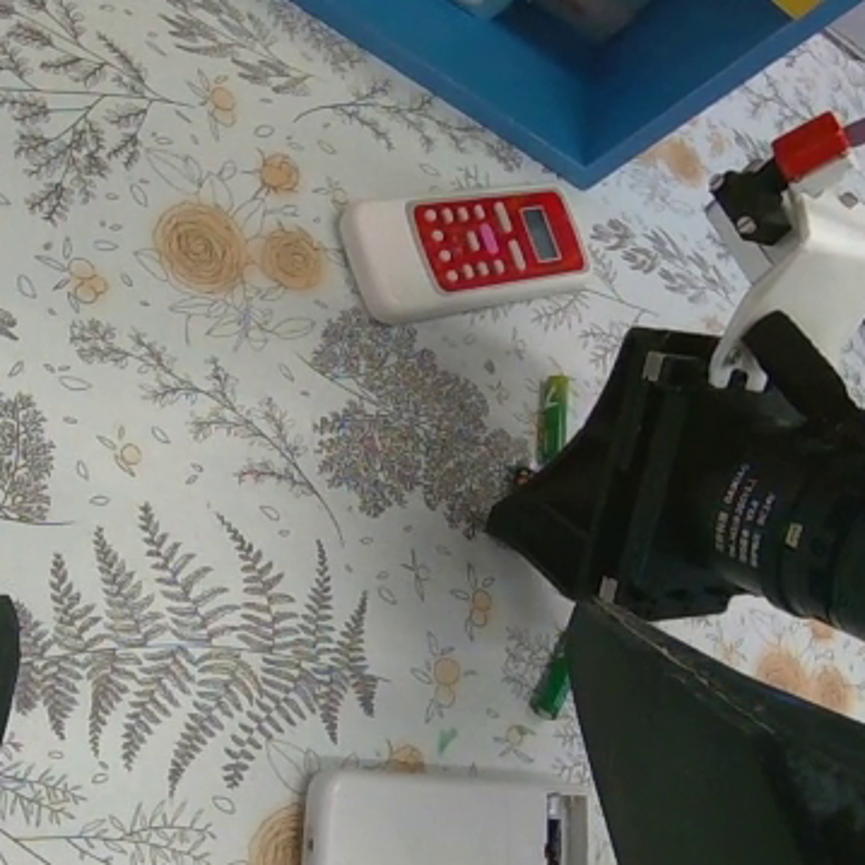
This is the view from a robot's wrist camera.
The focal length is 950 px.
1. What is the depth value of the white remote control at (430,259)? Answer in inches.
Roughly 16.1 in.
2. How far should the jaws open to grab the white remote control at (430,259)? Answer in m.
Roughly 0.054 m.
